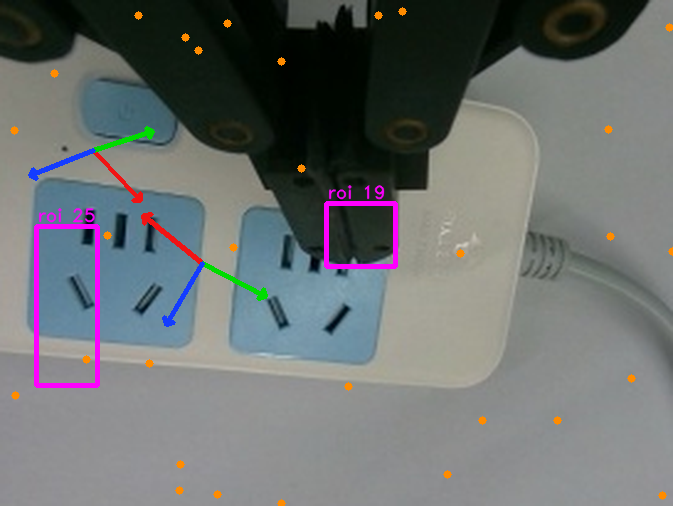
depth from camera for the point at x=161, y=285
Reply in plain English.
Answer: The camera is 4.9 in from the point at x=161, y=285.
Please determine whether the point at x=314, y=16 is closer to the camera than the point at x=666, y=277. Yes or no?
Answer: Yes
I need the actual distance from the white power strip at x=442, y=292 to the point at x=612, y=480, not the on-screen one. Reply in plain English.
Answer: Roughly 4.3 in in a straight line.
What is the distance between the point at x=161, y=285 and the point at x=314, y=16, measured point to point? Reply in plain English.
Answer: Just about 3.1 in.
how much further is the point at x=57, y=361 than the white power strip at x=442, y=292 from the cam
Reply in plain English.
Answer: Around 1.1 in, I think.
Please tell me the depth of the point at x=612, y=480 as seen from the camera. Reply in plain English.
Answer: 6.9 in.
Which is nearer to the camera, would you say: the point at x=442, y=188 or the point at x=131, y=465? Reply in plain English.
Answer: The nearer one is the point at x=442, y=188.
